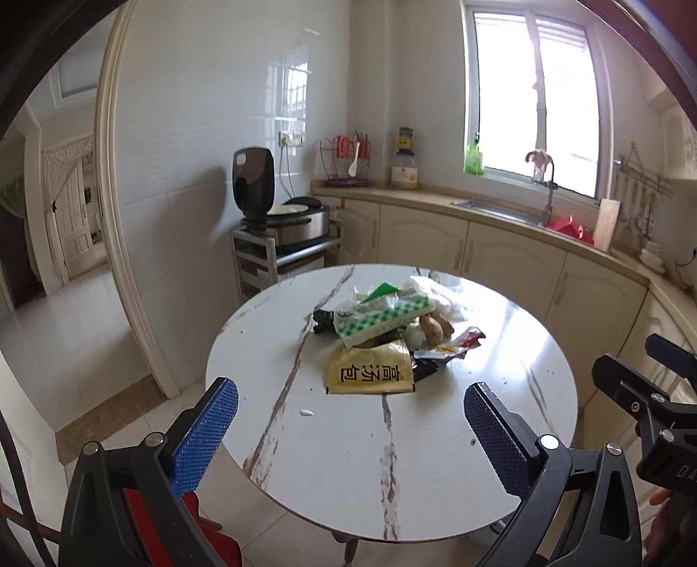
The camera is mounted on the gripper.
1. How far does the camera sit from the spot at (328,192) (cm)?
122.4cm
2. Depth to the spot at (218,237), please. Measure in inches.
41.9in
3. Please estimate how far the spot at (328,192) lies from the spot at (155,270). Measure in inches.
32.9in
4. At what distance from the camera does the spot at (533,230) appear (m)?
0.762m
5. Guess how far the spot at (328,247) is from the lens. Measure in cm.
125.0cm
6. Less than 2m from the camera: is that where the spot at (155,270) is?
yes
